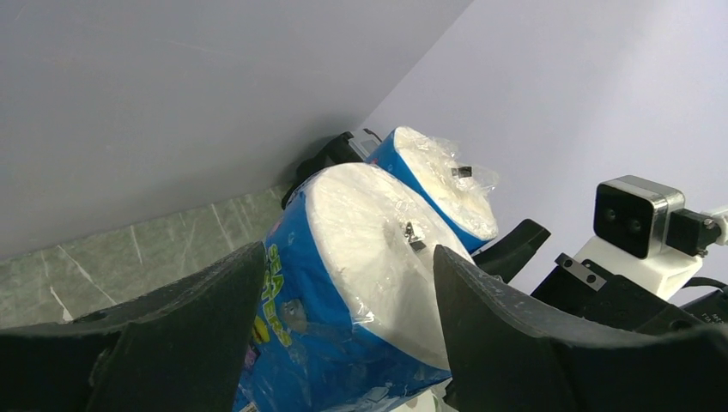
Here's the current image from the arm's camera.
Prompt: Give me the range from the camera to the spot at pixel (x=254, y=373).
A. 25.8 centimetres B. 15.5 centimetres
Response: B

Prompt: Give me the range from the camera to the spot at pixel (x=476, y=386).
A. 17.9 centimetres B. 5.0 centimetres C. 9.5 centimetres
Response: C

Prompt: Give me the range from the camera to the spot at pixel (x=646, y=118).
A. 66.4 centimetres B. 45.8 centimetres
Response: A

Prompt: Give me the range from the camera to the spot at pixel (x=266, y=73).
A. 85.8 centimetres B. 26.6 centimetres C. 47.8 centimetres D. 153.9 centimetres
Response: C

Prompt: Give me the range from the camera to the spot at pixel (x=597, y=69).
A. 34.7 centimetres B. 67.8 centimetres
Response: B

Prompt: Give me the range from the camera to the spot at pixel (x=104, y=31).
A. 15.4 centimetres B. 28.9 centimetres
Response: B

